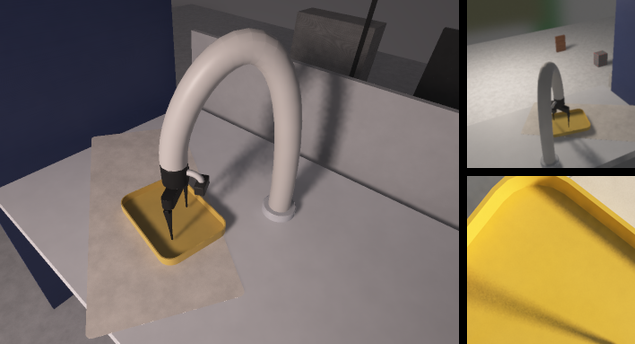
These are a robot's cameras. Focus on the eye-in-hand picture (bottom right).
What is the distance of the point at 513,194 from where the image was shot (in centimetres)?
13.2

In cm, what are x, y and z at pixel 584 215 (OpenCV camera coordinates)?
(2.2, -3.0, 13.2)

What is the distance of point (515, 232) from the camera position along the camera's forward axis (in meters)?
0.13

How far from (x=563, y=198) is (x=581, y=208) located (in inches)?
0.55

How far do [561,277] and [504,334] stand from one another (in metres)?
0.05

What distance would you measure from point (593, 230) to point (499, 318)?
0.284 feet

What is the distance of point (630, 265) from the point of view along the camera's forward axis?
0.433ft

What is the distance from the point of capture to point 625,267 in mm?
132

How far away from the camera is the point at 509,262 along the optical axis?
0.13 m

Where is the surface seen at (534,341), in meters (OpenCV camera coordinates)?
(-0.011, 0.054, 0.130)

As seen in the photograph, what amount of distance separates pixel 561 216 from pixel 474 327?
0.10m

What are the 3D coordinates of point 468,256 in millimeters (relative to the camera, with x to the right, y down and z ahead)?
(-55, -2, 130)

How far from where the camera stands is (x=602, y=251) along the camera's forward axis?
0.13 m

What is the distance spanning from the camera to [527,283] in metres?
0.13

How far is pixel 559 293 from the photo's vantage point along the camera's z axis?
0.13m

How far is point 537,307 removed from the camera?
13.0cm
